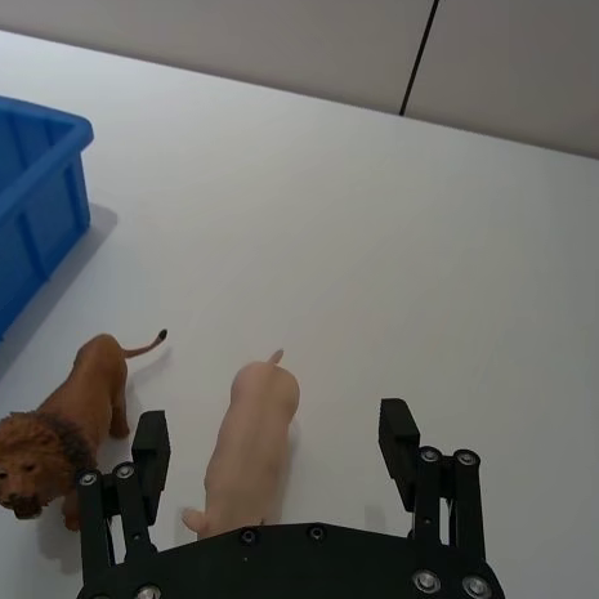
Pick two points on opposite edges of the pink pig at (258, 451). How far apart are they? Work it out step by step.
Actual size ≈ 3.0 cm
Endpoints: (218, 436), (286, 462)
Size in the image = √((286 - 218)² + (462 - 436)²) = 73 px
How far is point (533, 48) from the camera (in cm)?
43.4
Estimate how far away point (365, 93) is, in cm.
50.0
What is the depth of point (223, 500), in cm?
18.3
